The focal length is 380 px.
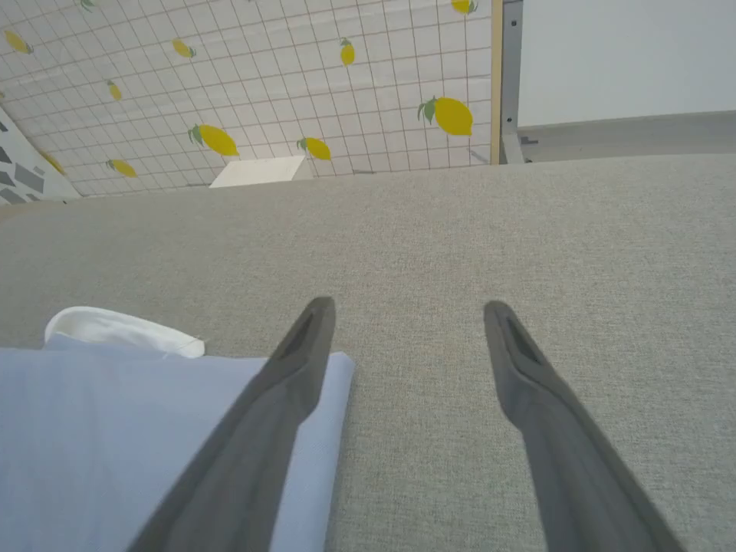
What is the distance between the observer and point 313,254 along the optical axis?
0.331 meters

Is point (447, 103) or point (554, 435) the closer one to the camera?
point (554, 435)

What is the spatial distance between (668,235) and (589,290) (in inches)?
3.51

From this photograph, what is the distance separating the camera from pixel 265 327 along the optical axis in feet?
0.926

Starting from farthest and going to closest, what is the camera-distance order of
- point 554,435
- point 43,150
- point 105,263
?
point 43,150 → point 105,263 → point 554,435

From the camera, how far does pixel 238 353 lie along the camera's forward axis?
27.0 cm

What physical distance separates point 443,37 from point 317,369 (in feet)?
2.688

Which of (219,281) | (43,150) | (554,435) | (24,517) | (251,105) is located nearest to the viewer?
(554,435)

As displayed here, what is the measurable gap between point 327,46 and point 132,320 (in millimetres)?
720

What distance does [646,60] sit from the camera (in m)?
0.824

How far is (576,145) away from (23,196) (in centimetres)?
177.1

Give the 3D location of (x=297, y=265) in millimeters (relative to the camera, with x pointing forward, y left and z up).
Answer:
(324, 58, 9)

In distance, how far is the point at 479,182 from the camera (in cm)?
37.1

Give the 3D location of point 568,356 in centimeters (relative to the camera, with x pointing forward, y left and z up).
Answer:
(21.4, -11.8, -4.7)

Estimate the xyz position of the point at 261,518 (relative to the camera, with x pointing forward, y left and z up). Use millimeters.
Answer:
(64, 18, -40)

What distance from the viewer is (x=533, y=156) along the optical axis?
101.2cm

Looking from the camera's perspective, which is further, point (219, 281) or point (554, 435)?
point (219, 281)

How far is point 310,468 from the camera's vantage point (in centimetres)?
19.8

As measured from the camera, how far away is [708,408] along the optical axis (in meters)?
0.179

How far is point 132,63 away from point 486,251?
991 mm

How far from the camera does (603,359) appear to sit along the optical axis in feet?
0.679

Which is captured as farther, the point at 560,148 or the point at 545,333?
the point at 560,148

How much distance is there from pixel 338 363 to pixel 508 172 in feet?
0.903
